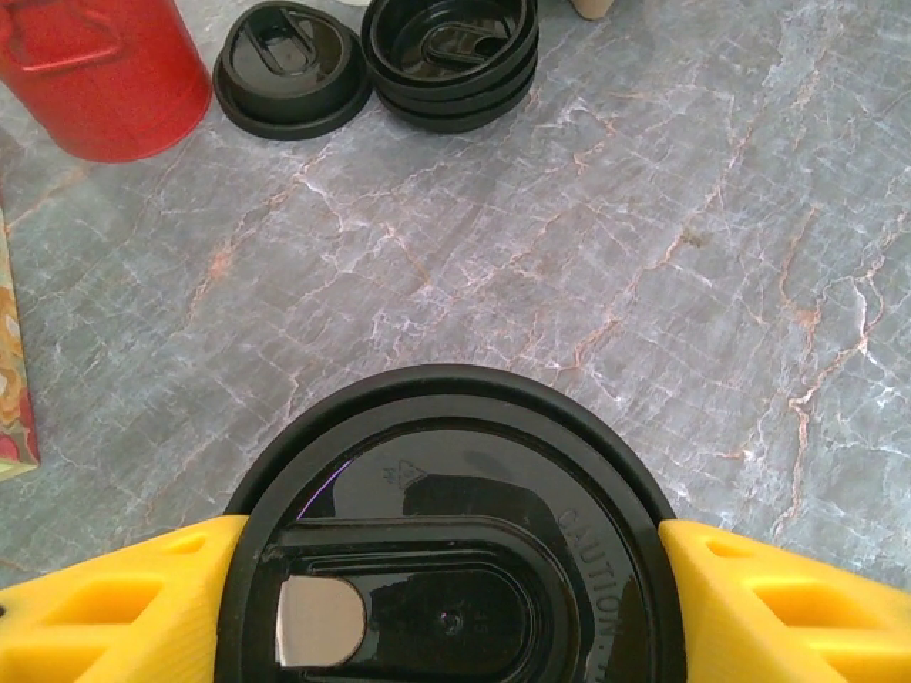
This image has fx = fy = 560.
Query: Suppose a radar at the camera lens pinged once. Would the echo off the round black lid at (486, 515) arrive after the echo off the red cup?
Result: no
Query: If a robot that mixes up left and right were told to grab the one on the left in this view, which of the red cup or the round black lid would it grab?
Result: the round black lid
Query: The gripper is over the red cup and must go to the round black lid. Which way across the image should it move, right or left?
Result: right
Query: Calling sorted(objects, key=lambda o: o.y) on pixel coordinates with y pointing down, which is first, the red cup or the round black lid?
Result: the red cup
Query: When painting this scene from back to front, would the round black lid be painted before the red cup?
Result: no
